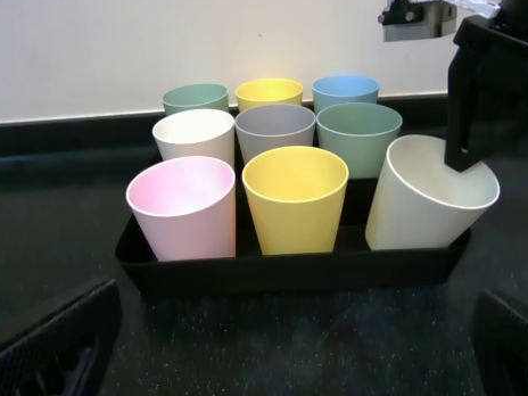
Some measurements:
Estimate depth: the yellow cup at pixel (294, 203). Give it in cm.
25.0 cm

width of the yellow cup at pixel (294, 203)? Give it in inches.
2.7 in

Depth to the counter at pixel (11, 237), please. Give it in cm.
37.7 cm

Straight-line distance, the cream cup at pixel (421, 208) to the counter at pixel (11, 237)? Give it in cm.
39.3 cm

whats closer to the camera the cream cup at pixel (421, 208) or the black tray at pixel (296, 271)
The cream cup

